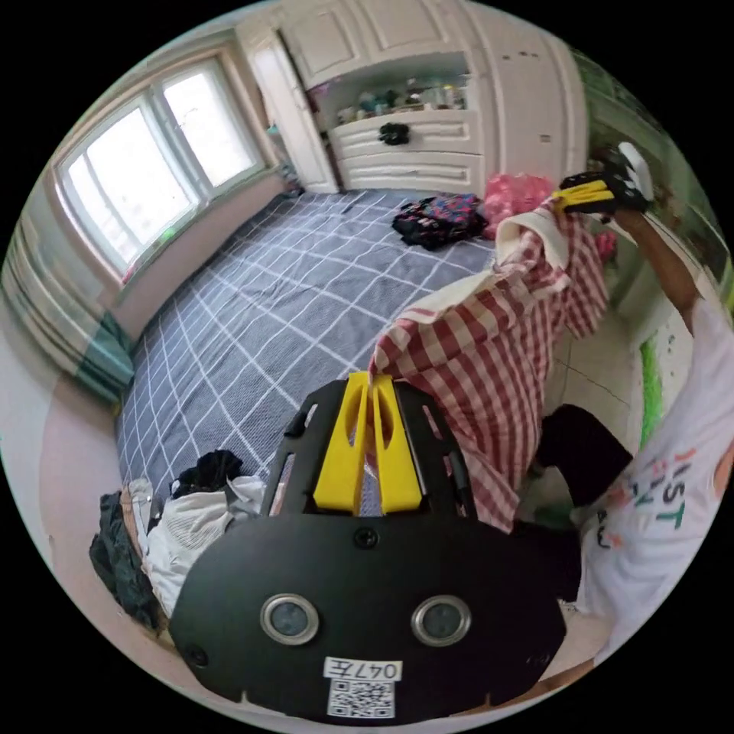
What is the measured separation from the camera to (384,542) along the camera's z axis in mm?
45

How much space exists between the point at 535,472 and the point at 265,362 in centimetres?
119.4

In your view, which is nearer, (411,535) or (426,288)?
(411,535)

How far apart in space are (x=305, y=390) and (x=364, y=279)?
0.464 meters

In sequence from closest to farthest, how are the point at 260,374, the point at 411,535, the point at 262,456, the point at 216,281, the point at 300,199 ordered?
the point at 411,535, the point at 262,456, the point at 260,374, the point at 216,281, the point at 300,199

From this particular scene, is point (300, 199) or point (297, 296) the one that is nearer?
point (297, 296)

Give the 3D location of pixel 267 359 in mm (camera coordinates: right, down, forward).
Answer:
(-337, -43, 670)

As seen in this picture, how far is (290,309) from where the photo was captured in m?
0.775

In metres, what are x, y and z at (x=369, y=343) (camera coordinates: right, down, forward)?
(0.002, -0.083, 0.613)

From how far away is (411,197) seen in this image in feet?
3.285

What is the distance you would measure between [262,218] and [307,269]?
1150mm

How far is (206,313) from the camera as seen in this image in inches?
36.45

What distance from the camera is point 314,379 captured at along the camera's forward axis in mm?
599

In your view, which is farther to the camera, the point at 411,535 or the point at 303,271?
the point at 303,271

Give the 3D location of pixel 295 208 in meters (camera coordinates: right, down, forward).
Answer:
(-0.585, -1.305, 1.356)

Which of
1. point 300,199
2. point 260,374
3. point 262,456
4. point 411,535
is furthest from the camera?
point 300,199

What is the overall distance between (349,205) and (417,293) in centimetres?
97.7

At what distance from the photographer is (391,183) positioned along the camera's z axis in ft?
3.304

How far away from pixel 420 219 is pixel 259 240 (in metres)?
1.107

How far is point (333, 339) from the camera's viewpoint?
2.156 feet

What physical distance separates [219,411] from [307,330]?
406 mm

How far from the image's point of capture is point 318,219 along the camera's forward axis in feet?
3.740

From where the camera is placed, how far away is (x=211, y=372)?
0.704 metres
